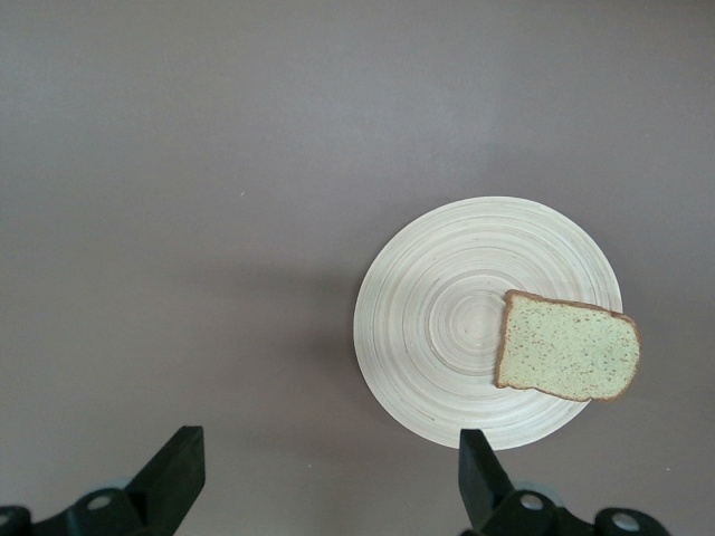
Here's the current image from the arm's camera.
Question: Where in the image do you see a plate, and how far from the camera (in millimeters)? Format: JSON
Answer: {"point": [447, 324], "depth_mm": 516}

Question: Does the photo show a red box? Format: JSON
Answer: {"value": false}

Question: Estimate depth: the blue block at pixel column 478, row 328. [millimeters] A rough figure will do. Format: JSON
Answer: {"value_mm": null}

